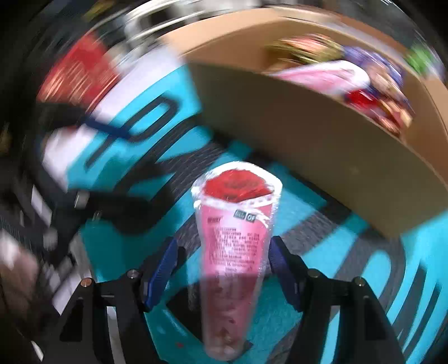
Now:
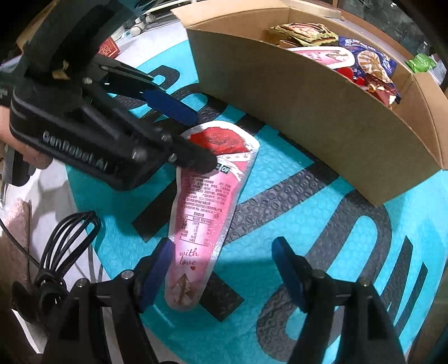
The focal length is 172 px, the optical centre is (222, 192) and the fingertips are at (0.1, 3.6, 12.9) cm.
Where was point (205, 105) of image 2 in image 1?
[211, 140]
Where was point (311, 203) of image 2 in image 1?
[325, 249]
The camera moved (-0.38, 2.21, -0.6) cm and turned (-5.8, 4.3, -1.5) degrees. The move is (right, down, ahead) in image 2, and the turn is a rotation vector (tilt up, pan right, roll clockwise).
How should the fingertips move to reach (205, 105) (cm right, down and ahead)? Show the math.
Match in image 1: (211, 140)
Lens distortion: too large to triangulate
Estimated depth ≈ 16.6 cm
Right of the camera ≈ -1.8 cm
Down from the camera ≈ -9.3 cm
Offset = (right, down, depth) - fingertips = (-1.8, -9.3, 16.6) - (0.1, 3.6, 12.9) = (-1.9, -12.9, 3.7) cm
Between the fingers? no
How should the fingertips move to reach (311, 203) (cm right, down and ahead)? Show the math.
Match in image 1: (325, 249)
Lens distortion: too large to triangulate
Estimated depth ≈ 12.2 cm
Right of the camera ≈ 7.0 cm
Down from the camera ≈ 0.9 cm
Offset = (right, down, depth) - fingertips = (7.0, 0.9, 12.2) - (0.1, 3.6, 12.9) = (6.9, -2.7, -0.7) cm
Between the fingers? no
